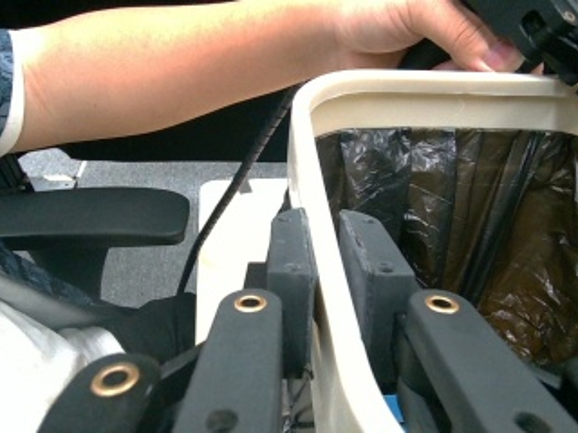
Along the viewing direction, how far away is the spot at pixel (461, 177)? Give it in inches. 8.1
depth from camera for the spot at pixel (430, 87)
Give it in inches. 6.9
delta depth the spot at pixel (499, 287) vs the spot at pixel (412, 154)? Give it in inches. 1.9
